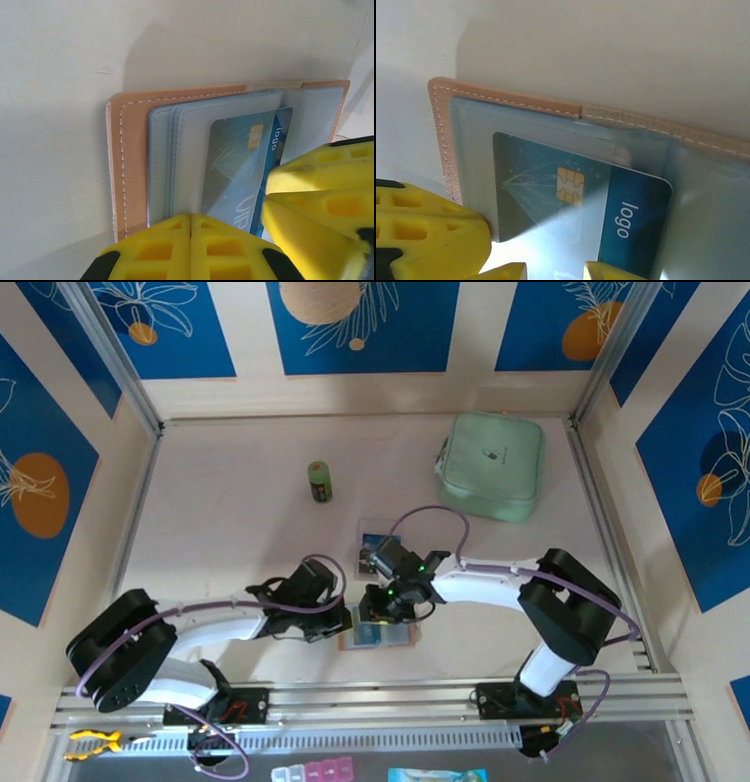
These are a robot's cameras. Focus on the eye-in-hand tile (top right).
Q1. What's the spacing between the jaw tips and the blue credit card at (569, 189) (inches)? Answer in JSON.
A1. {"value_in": 1.1}

